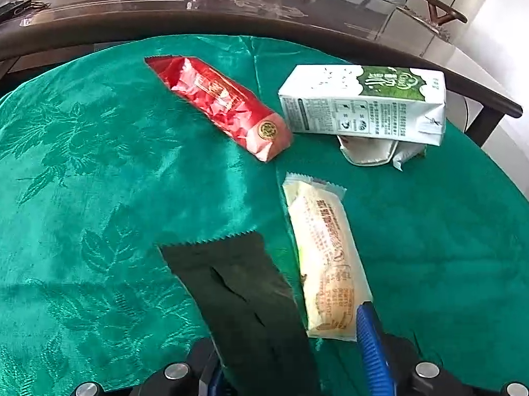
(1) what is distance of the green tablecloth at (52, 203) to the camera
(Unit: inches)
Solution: 5.2
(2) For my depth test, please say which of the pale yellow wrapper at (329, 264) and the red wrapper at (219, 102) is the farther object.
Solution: red wrapper
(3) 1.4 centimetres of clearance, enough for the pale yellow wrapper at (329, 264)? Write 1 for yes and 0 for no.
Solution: 0
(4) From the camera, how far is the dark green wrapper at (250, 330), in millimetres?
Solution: 87
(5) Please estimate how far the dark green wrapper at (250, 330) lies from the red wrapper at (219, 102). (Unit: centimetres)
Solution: 16.3
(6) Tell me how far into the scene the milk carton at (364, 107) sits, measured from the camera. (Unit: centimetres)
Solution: 19.8
